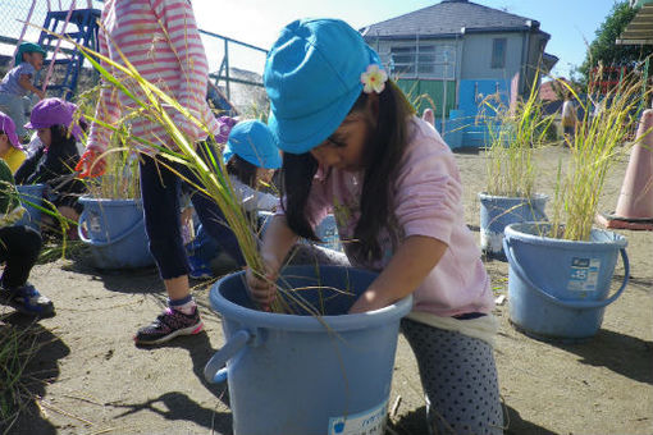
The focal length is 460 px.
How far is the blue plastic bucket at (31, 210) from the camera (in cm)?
316.4
